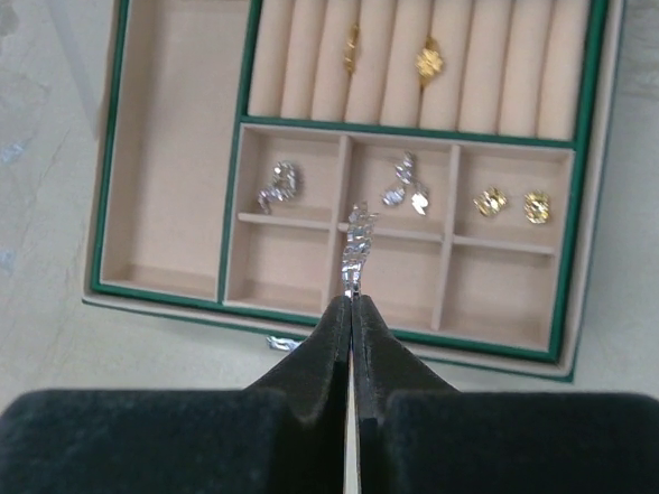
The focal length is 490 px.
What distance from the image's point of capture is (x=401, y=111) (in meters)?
0.21

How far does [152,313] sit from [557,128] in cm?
19.5

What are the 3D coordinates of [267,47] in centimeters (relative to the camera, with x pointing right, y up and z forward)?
(-2.8, 9.0, 22.2)

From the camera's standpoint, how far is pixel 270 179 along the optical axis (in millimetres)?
234

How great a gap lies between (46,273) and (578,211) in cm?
30.7

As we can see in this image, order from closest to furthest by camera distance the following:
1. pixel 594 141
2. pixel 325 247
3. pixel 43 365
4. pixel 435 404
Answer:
pixel 435 404 → pixel 594 141 → pixel 325 247 → pixel 43 365

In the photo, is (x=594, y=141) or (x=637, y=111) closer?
(x=594, y=141)

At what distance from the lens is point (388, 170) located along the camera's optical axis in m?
0.22

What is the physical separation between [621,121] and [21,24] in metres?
0.36

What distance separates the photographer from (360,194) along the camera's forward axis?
22.6 centimetres

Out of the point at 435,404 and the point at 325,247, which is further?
the point at 325,247

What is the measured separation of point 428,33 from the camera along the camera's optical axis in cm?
20.8

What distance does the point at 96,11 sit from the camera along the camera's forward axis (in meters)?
0.31

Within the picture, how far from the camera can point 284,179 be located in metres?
0.23

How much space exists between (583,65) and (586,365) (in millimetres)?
147

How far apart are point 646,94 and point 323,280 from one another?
18.6 cm

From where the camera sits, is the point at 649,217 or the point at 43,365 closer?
the point at 649,217

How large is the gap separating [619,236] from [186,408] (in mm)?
258

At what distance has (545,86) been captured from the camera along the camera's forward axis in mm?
196

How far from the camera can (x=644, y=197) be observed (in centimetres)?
23.5

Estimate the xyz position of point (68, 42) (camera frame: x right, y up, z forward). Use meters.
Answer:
(-0.161, 0.127, 0.311)

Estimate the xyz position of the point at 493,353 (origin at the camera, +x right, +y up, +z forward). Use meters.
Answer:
(0.069, -0.045, 0.199)

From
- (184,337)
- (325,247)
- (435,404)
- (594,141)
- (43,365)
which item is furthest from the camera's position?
(43,365)
